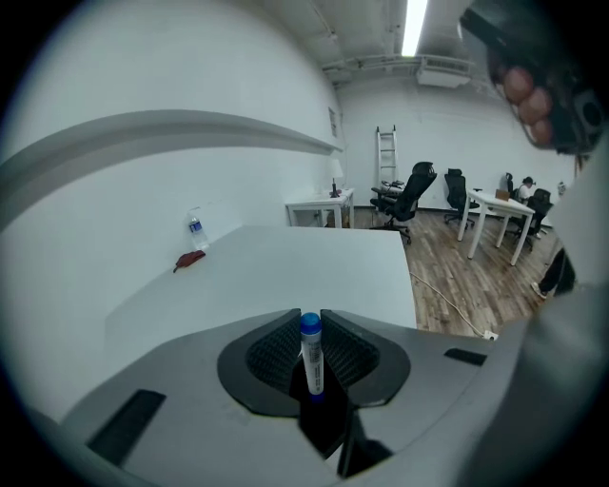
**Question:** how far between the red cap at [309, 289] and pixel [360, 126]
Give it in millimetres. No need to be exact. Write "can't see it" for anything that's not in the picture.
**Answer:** can't see it

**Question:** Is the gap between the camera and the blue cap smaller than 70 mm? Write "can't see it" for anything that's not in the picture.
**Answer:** No.

